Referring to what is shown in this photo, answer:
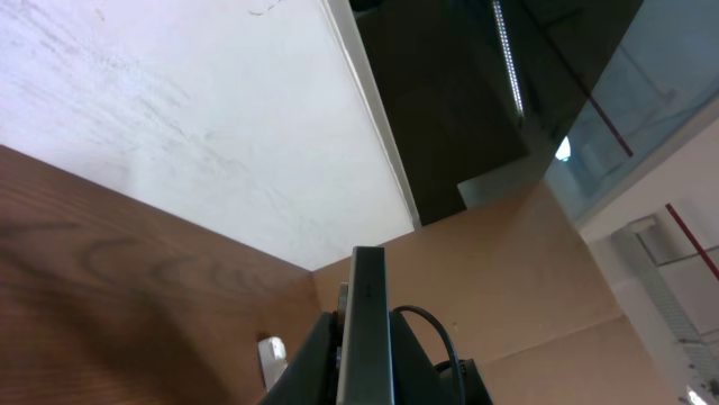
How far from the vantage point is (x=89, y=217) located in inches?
17.20

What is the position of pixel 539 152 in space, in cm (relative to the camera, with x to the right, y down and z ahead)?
(50.5, -14.4, 103.5)

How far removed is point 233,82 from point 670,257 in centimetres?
331.9

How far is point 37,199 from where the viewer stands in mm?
383

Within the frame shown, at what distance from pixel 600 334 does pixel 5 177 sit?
1.15m

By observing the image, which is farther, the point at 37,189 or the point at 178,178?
the point at 178,178

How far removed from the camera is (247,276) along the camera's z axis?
0.77 meters

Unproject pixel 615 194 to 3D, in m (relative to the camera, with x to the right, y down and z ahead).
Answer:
(1.631, -0.057, 2.336)

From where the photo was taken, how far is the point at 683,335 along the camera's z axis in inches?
102.55

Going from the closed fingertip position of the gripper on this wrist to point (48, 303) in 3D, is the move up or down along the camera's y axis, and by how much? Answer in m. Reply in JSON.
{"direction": "down", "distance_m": 0.064}

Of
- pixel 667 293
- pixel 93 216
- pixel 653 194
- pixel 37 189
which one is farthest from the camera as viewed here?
pixel 667 293

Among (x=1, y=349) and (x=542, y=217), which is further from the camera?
(x=542, y=217)

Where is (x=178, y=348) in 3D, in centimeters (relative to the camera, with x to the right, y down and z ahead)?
(-25.3, 19.9, 49.6)

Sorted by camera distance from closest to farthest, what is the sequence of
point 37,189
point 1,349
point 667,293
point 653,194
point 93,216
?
point 1,349 < point 37,189 < point 93,216 < point 653,194 < point 667,293

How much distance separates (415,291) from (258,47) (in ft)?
2.76

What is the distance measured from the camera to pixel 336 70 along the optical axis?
43.8 cm

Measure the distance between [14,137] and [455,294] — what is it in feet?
3.14

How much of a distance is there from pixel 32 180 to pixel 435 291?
907 millimetres

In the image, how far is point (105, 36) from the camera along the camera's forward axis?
1.014ft

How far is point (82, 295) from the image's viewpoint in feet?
1.28

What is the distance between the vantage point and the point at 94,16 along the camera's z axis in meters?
0.29

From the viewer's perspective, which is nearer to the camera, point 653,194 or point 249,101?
point 249,101

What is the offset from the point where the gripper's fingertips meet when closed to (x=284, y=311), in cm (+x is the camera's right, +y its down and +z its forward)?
(-18.6, 22.6, 78.2)

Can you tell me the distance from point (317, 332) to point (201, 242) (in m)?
0.64

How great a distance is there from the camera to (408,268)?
1.08m

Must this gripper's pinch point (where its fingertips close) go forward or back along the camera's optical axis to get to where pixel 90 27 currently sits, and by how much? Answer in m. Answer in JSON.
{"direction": "forward", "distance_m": 0.203}

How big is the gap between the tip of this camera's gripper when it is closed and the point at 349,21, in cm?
38.1
